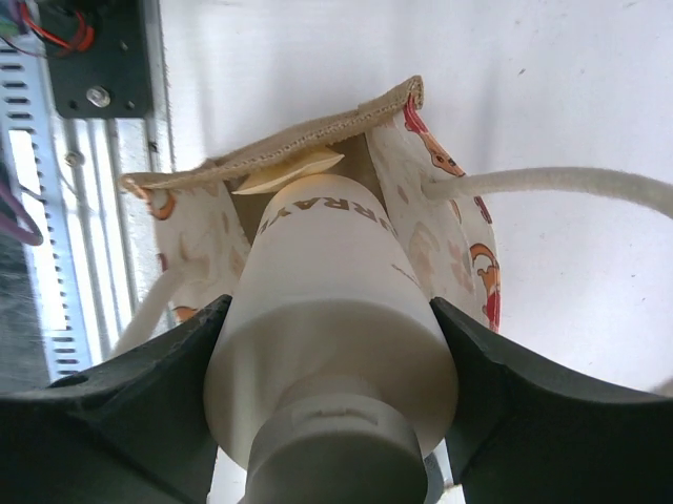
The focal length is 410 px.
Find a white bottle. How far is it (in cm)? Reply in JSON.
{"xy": [332, 356], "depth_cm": 9.4}
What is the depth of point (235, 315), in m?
0.104
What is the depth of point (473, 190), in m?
0.178
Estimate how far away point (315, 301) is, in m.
0.095
